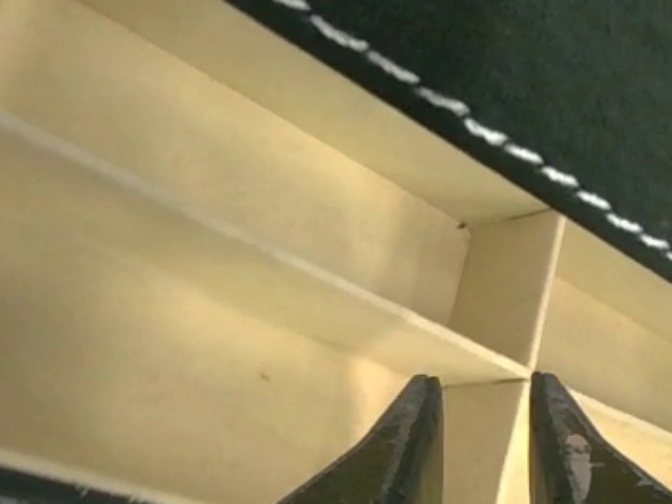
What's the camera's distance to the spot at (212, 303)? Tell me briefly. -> Relative to the camera, the spot at (212, 303) sits at a depth of 0.241 meters.
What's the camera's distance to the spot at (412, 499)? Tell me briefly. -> Relative to the camera, the spot at (412, 499) sits at a depth of 0.098 meters.
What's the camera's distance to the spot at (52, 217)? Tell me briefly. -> Relative to the camera, the spot at (52, 217) sits at a depth of 0.218 meters.
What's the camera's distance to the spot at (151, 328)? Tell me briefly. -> Relative to the camera, the spot at (151, 328) sits at a depth of 0.232 meters.
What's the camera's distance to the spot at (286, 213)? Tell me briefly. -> Relative to the camera, the spot at (286, 213) sits at a depth of 0.261 meters.
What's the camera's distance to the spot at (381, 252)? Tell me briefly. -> Relative to the camera, the spot at (381, 252) sits at a depth of 0.275 meters.
